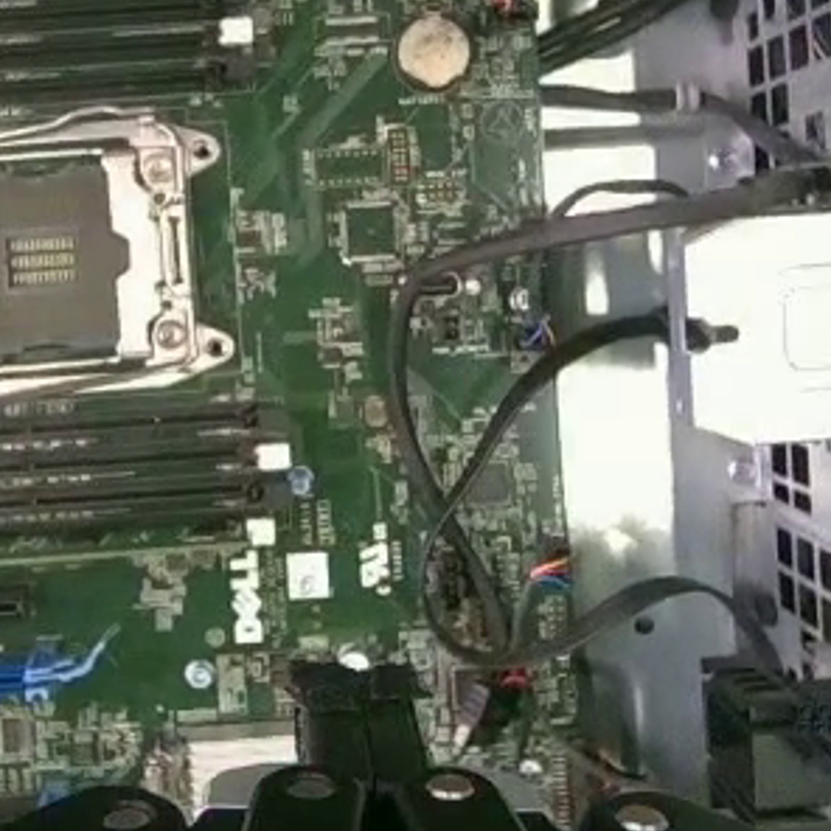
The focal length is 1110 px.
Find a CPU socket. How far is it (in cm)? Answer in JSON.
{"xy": [40, 234], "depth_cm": 31.0}
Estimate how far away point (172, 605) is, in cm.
31.5
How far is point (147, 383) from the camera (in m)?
0.312
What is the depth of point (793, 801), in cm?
24.4
